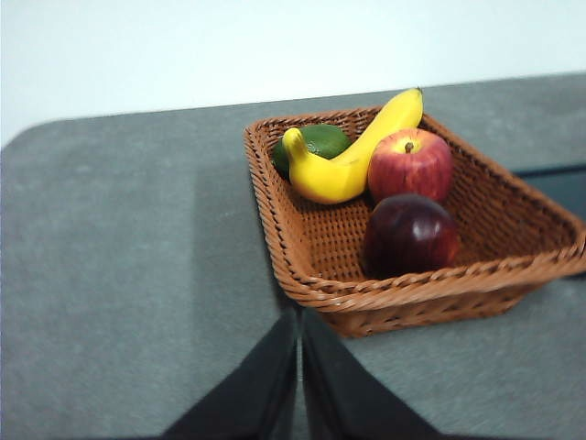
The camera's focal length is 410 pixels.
Q1. Sorting by position in the frame with the lowest in the image listed first, which of the dark maroon plum or the red apple comes first?
A1. the dark maroon plum

Q2. When the gripper slides sideways to push the dark maroon plum, which side of the gripper trails, right or left, from the camera's view?
A2. left

Q3. Someone who gets it wrong says the red apple is on which side of the gripper in the camera view, right or left?
A3. left

Q4. If I poke the red apple on its left side, will it slide toward the centre of the photo?
A4. no

